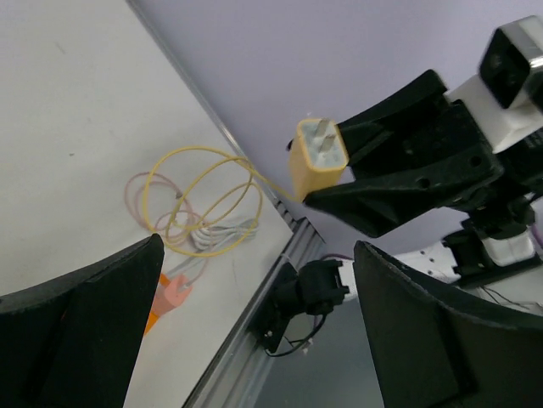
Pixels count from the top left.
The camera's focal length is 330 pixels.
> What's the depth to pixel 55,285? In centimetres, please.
Estimated at 9.0 cm.
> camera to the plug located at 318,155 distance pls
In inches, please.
8.3 in from the camera.
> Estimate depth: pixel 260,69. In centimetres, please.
The depth is 75.9 cm.
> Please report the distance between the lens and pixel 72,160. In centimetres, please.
The camera is 46.7 cm from pixel 72,160.
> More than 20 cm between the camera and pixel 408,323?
No
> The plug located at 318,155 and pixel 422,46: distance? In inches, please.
It comes to 22.2 in.
